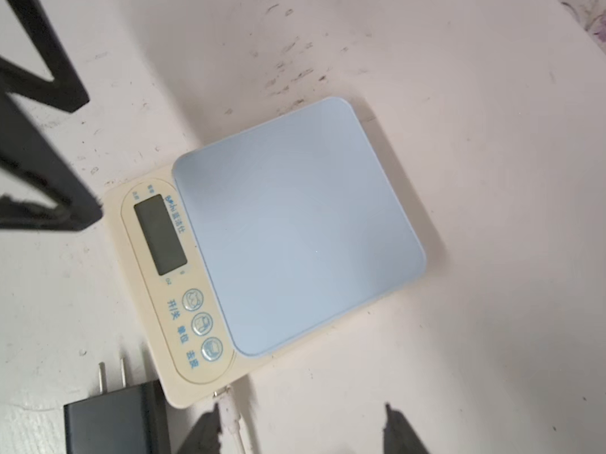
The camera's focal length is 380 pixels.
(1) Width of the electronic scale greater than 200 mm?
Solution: No
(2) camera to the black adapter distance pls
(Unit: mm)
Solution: Roughly 203 mm
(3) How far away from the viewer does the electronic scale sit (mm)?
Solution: Roughly 231 mm
